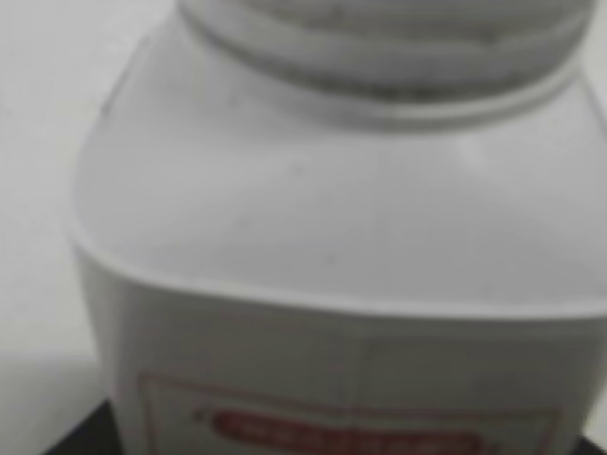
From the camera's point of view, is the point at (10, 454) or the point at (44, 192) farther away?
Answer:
the point at (44, 192)
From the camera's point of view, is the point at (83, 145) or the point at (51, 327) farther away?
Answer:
the point at (83, 145)
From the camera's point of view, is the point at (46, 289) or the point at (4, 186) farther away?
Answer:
the point at (4, 186)
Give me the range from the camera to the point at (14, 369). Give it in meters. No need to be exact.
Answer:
0.15 meters
